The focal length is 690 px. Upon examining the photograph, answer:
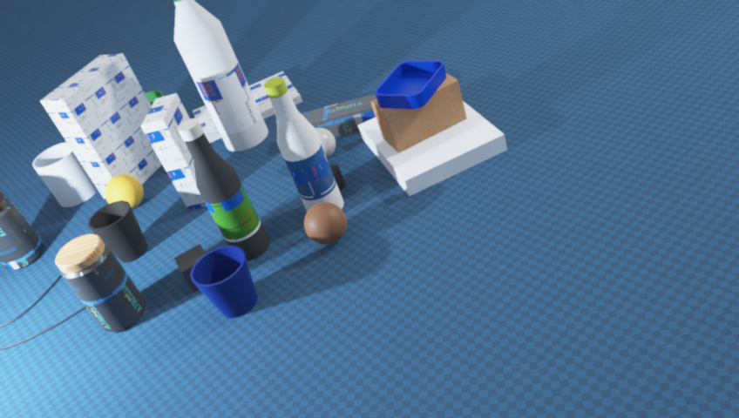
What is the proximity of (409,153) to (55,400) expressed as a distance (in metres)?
0.622

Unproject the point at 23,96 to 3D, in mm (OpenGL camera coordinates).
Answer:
(-976, 319, -1958)

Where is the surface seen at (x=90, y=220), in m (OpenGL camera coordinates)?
(-0.452, -0.019, -1.122)

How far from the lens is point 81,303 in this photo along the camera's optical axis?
1.096 meters

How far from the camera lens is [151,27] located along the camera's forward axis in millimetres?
2120

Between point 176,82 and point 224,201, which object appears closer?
point 224,201

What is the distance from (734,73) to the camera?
1077mm

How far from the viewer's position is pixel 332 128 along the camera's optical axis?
1.264 m

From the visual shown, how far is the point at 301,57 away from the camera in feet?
5.288

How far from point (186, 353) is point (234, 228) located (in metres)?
0.193

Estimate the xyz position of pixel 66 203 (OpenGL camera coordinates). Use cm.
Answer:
(-59.2, 1.1, -135.6)

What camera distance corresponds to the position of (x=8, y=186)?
1.516 m

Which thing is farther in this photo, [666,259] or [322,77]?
[322,77]

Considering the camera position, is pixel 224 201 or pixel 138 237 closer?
pixel 224 201

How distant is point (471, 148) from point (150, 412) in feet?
1.931

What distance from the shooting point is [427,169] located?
1.057 meters

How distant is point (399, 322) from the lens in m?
0.869

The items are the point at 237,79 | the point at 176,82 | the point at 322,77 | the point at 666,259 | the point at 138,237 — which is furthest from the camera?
the point at 176,82

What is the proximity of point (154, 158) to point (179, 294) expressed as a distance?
425 mm

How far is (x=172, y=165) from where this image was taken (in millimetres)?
1162

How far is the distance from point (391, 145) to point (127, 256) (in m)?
0.470

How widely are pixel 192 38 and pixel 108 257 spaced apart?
43.7 cm

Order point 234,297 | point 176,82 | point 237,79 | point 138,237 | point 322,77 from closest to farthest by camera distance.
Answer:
point 234,297 → point 138,237 → point 237,79 → point 322,77 → point 176,82
